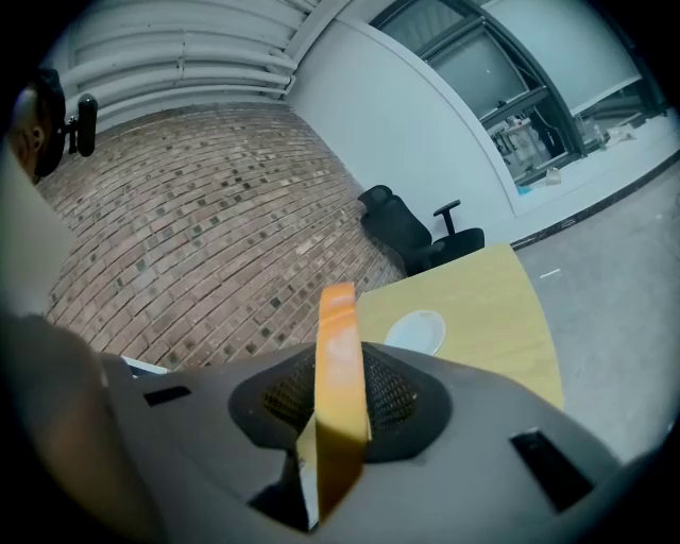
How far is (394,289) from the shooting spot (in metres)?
0.594

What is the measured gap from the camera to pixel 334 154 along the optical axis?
1.422 metres

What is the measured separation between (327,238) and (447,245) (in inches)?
36.67

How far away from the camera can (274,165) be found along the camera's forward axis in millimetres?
927

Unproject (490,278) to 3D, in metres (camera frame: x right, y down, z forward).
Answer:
(0.345, 0.026, 0.298)

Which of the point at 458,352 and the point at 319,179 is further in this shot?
the point at 319,179

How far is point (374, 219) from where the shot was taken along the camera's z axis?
117.2 cm

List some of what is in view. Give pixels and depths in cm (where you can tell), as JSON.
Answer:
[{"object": "bread", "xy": [338, 362]}, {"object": "plate", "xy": [417, 333], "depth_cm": 34.3}]

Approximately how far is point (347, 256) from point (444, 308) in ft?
2.514

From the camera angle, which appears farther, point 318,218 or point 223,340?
point 318,218

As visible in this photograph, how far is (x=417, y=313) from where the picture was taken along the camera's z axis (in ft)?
1.280

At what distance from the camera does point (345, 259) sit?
103.9 centimetres

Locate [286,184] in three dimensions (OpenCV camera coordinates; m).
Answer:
(-0.363, -0.537, 0.939)

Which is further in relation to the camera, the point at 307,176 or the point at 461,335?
the point at 307,176

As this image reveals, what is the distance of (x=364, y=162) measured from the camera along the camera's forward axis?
1.357 metres

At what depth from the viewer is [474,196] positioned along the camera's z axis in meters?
1.031

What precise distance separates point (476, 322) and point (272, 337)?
70.1 cm

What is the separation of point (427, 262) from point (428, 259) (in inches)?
0.96
